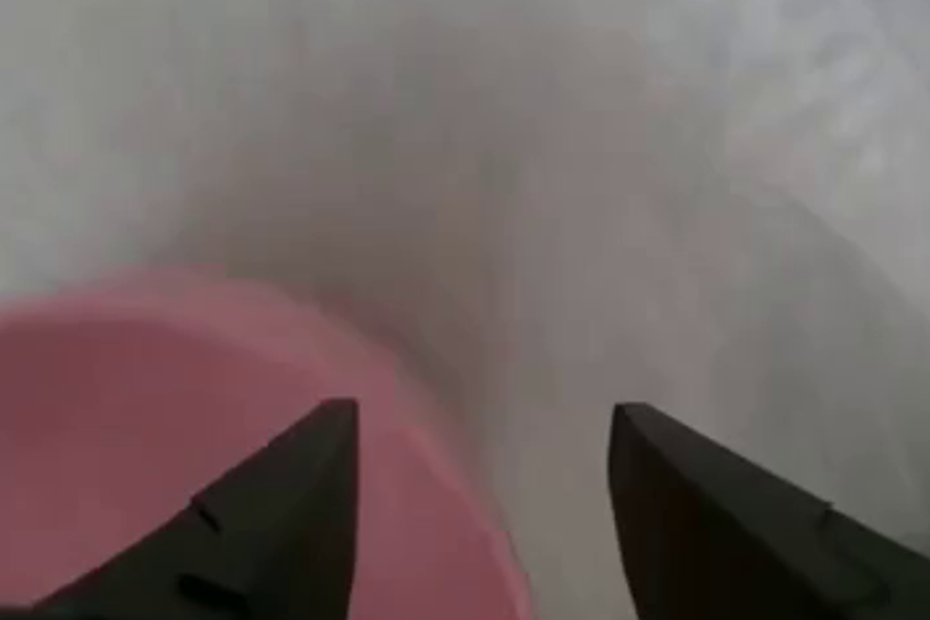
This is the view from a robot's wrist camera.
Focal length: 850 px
The left/right gap between the gripper fingers and the pink bowl at (35, 437) measures 3.9 in left.
The forward distance from the fingertips along the gripper's pointing direction to the pink bowl at (35, 437) is 3.3 in.
